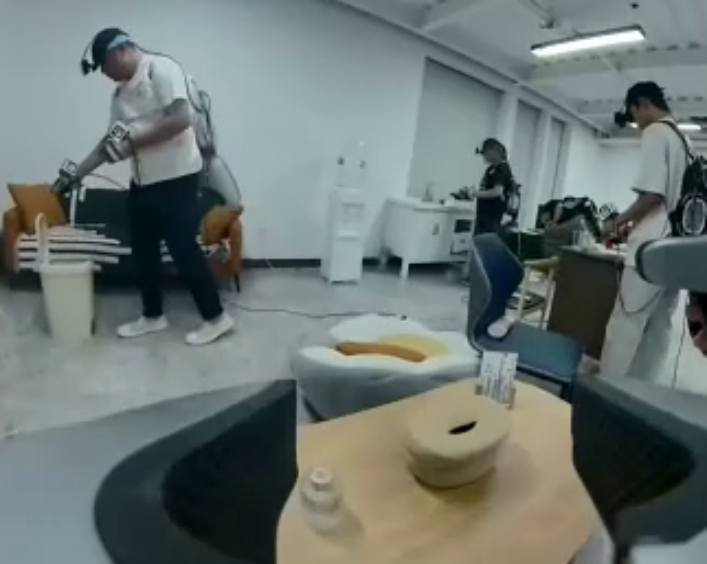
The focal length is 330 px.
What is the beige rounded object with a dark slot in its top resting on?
A light wooden table

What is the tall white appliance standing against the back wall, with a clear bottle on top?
A water dispenser

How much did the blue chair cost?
The photo doesn't show what the blue chair cost, so I can't tell.

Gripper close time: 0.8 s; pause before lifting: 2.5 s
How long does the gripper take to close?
The gripper takes 0.8 s to close.

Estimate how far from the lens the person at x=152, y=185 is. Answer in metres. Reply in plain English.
That's 1.53 m.

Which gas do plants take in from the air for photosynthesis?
Carbon dioxide

